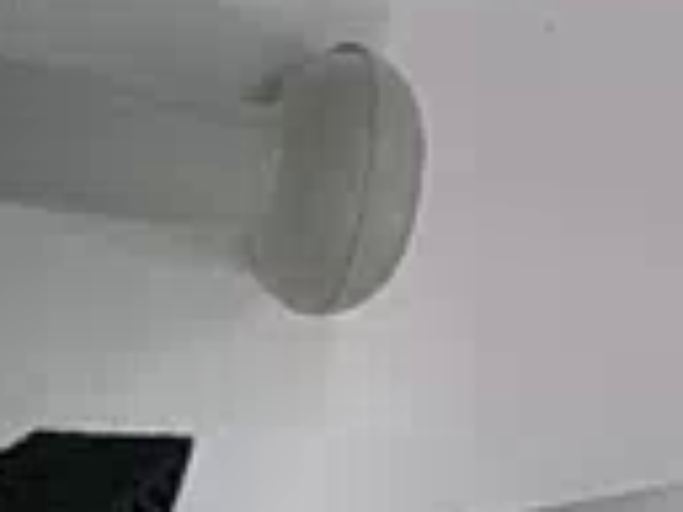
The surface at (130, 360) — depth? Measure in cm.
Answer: 33.3cm
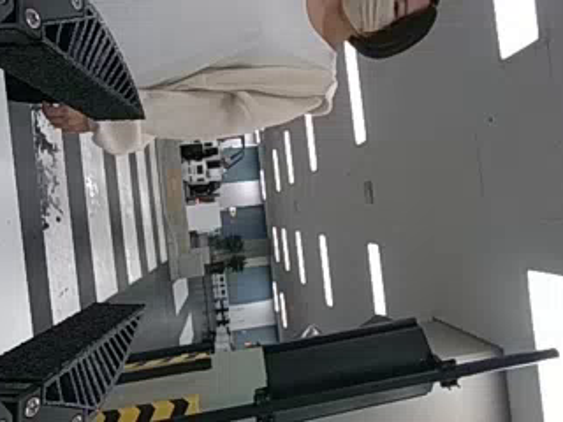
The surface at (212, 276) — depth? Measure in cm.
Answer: 1081.1cm
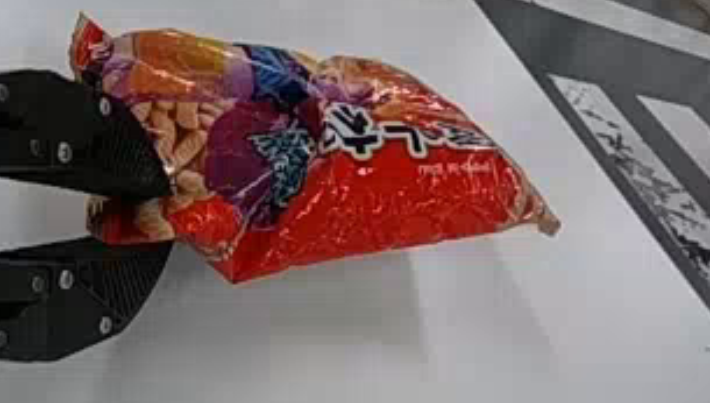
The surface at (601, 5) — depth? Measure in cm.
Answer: 406.5cm
